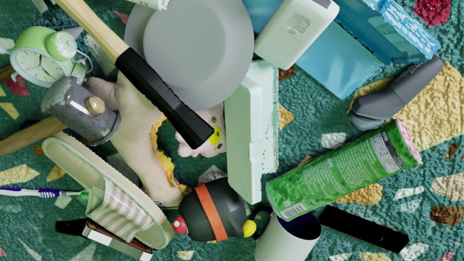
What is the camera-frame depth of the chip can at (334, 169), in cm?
80.4
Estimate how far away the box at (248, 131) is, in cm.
78.0
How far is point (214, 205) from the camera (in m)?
0.804
